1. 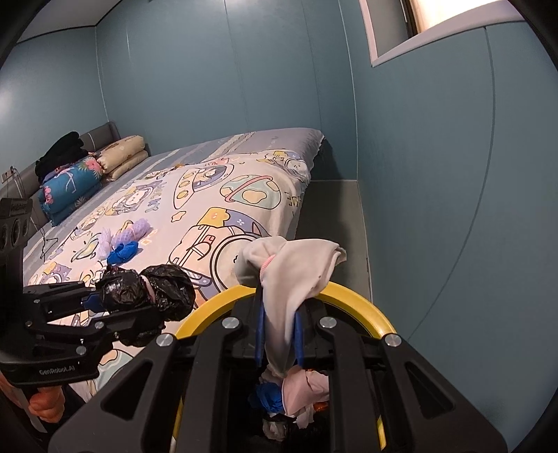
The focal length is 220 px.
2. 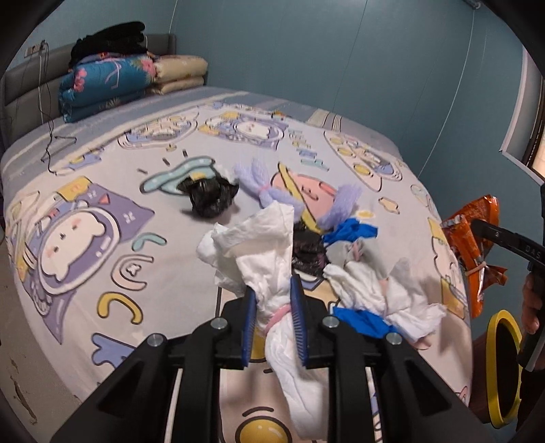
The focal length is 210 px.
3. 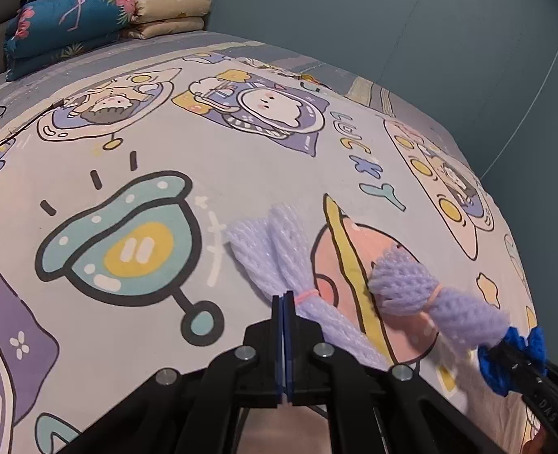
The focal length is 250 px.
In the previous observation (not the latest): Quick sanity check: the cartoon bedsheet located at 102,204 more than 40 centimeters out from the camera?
nope
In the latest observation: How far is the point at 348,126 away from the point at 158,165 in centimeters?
The distance is about 33.4 centimeters.
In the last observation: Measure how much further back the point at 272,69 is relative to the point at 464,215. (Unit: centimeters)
The point at 272,69 sits 31.7 centimeters further back.
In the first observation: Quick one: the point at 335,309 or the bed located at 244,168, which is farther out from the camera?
It would be the bed located at 244,168.
